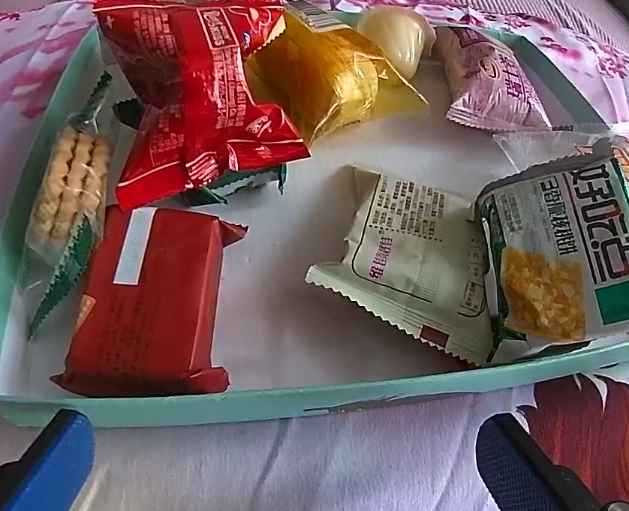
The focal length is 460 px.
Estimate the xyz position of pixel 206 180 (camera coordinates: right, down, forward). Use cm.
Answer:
(-3.9, -2.7, 16.2)

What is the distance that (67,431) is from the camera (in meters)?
0.085

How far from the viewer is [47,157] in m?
0.175

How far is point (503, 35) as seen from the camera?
11.04 inches

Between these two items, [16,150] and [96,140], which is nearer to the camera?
[96,140]

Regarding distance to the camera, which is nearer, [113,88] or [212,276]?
[212,276]

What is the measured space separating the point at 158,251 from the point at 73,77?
0.452 feet

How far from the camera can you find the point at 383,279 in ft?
0.487

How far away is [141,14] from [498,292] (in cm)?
15.4

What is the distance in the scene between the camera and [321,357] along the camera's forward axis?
153 millimetres

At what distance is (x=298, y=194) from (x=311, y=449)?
4.17 inches

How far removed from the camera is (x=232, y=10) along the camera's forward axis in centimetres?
14.8

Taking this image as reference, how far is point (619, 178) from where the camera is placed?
0.129 meters

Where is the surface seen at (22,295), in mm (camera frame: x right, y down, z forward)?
(-105, 13, 143)

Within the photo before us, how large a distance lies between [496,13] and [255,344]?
399 millimetres

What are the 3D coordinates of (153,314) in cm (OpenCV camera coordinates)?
(-4.7, 1.7, 12.9)

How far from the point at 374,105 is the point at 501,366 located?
5.33 inches

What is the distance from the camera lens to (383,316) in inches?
5.69

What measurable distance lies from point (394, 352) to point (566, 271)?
6.5 cm

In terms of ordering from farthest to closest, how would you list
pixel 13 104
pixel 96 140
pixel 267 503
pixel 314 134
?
1. pixel 13 104
2. pixel 314 134
3. pixel 96 140
4. pixel 267 503

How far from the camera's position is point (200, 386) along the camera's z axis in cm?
12.4

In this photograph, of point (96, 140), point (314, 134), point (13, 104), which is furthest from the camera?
point (13, 104)
